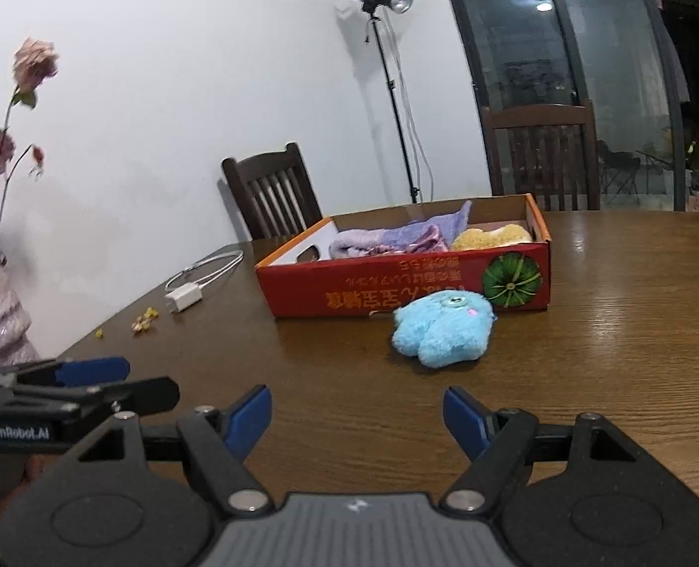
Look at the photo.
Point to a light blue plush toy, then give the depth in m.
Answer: [440, 329], 0.29m
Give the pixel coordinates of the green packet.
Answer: I don't see a green packet.
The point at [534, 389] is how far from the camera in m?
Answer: Looks like 0.24m.
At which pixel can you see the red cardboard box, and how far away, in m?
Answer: [408, 289], 0.37m
